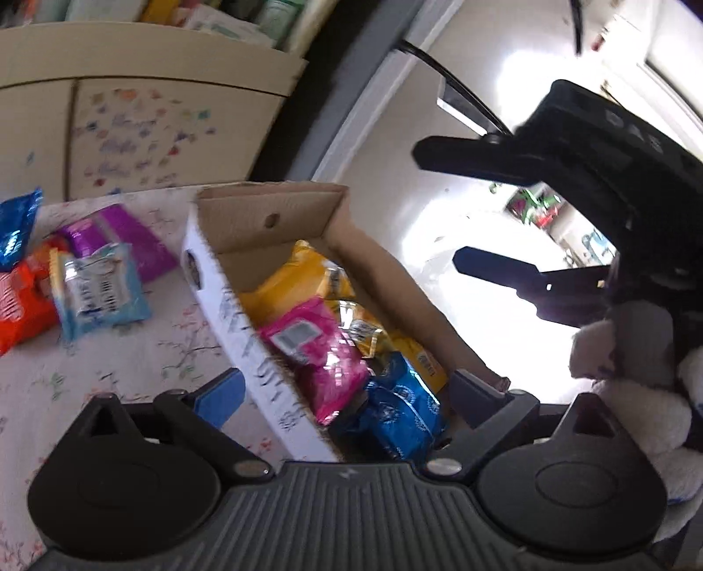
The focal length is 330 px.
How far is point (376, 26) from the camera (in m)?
0.34
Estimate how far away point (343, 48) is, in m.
0.38
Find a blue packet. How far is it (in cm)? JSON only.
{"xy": [96, 290], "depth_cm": 19.9}
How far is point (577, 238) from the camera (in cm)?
321.9
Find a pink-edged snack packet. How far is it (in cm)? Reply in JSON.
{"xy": [328, 363], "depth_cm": 21.8}
